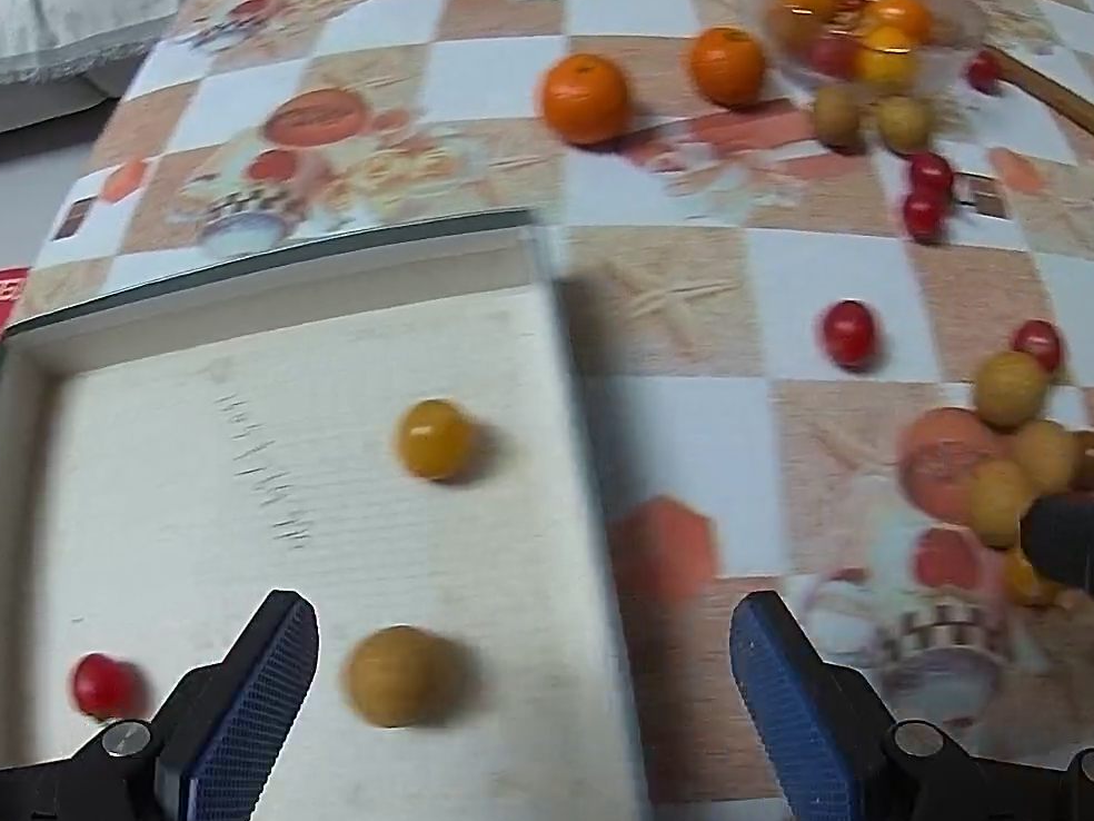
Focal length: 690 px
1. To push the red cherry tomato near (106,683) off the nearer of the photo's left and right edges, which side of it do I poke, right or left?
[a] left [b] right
[b] right
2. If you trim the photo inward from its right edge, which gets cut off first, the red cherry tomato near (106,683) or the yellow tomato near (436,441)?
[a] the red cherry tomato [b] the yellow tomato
[b] the yellow tomato
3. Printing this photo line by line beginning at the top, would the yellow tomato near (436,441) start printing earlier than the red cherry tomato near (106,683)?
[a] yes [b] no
[a] yes
